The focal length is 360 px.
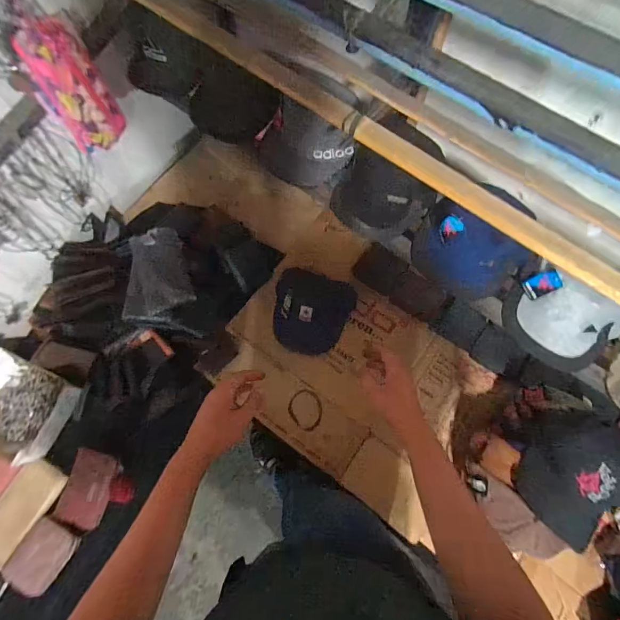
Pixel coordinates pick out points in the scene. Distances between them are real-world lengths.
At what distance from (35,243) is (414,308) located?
2.882 ft

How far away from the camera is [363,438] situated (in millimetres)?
821

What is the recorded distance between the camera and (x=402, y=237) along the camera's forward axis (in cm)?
68.8

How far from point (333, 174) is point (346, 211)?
8.4cm

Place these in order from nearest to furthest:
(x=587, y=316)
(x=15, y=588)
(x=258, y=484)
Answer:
1. (x=587, y=316)
2. (x=15, y=588)
3. (x=258, y=484)

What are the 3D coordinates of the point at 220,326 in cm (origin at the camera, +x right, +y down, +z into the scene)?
(-22.4, 4.2, 89.9)

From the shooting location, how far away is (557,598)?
709 mm

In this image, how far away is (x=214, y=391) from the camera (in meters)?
0.547

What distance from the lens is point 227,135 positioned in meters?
0.927

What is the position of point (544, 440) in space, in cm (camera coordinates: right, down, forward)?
(40.4, 22.5, 62.1)

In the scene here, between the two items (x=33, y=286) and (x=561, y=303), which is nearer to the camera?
(x=561, y=303)

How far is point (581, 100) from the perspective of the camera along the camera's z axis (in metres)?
0.629

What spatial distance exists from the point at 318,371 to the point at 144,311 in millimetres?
409

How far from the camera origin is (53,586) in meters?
0.715

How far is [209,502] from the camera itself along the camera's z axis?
1315mm

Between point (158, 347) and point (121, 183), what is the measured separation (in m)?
0.488

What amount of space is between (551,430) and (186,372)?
2.473 ft

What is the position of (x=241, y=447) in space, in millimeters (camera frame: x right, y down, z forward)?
(-260, 516, 1355)

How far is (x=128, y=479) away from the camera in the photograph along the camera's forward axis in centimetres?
79.0

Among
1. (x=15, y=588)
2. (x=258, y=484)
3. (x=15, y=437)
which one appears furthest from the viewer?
(x=258, y=484)

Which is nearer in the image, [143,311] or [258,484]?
[143,311]

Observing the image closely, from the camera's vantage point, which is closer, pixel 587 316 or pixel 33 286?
pixel 587 316

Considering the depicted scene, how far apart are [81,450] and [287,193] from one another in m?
0.794
